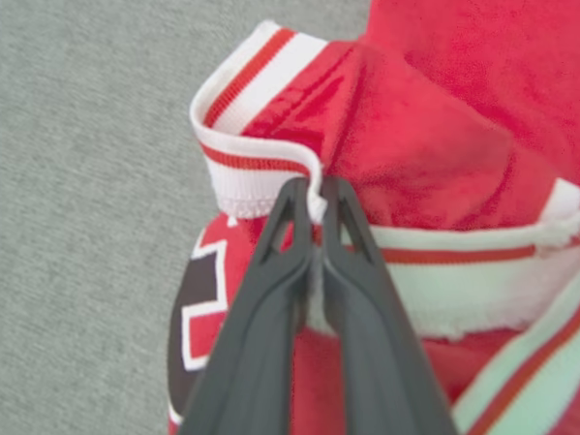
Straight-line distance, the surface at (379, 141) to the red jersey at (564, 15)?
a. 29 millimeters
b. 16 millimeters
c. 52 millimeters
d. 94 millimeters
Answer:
d.
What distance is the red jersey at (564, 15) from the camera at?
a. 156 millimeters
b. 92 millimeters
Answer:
a.
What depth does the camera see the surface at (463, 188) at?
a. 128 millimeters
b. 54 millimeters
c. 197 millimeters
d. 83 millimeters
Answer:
a.
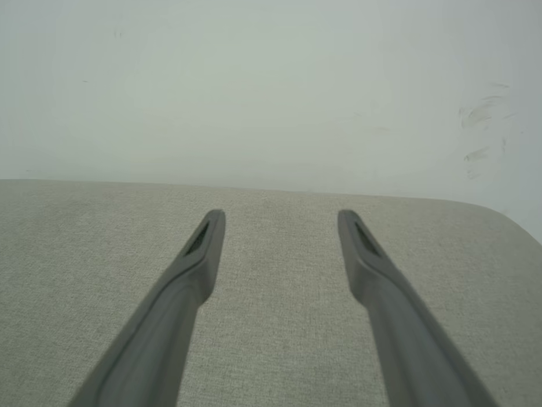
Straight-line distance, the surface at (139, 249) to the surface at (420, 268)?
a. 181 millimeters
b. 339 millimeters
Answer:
b.
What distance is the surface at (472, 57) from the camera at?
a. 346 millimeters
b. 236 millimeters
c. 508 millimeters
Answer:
c.
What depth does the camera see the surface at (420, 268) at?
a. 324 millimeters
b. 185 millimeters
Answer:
a.
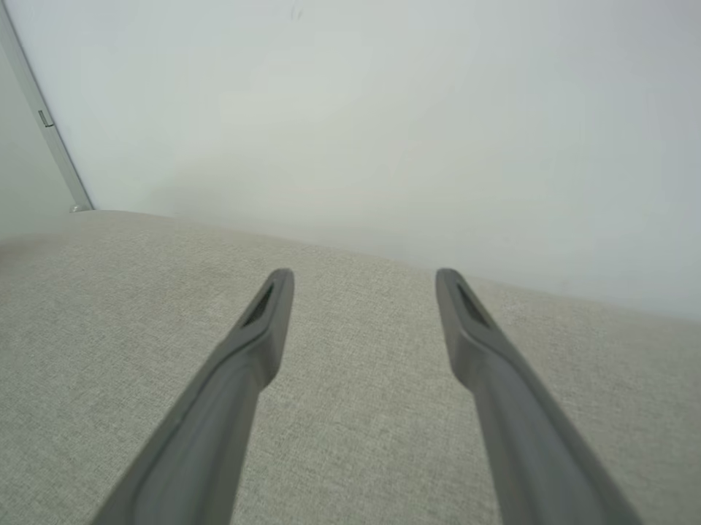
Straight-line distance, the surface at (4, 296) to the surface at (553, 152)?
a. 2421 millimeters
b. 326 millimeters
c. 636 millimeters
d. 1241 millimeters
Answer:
c.
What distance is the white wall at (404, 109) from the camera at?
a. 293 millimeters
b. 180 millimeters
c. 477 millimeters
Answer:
c.
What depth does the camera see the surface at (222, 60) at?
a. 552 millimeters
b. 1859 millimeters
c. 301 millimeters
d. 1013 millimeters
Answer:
a.
